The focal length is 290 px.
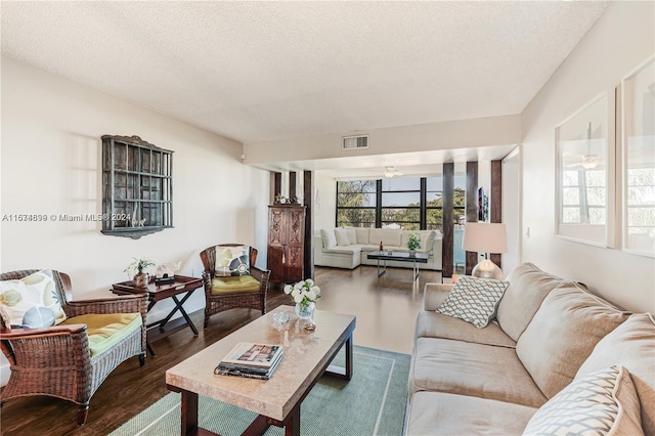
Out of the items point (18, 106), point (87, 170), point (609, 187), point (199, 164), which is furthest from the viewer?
point (199, 164)

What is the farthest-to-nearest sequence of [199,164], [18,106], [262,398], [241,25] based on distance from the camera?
[199,164]
[18,106]
[241,25]
[262,398]

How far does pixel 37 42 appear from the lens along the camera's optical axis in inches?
79.2

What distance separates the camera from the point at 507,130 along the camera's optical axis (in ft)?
10.8

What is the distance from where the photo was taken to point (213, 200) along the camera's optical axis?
13.6 feet

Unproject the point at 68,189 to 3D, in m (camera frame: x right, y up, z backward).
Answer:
(-2.32, 0.25, -2.58)

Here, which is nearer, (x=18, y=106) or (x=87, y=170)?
(x=18, y=106)

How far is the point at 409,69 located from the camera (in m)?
2.33

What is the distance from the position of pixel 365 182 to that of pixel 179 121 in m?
5.57

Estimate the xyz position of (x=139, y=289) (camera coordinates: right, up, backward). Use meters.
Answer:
(-1.79, -0.68, -2.75)

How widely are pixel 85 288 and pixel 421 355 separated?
3.00m

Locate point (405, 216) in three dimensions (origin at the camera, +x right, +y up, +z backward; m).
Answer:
(2.14, 0.04, -7.88)

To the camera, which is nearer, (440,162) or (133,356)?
(133,356)

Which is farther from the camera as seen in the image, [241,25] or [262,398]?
[241,25]

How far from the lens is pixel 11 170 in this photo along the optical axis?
2209 mm

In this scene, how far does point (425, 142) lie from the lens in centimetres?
363

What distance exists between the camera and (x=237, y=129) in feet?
13.0

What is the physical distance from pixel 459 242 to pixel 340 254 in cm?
263

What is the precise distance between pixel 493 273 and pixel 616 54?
1953 millimetres

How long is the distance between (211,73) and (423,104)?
6.85 ft

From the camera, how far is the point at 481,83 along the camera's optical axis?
257cm

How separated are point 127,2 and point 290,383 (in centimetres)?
223

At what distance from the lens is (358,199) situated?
8.43m
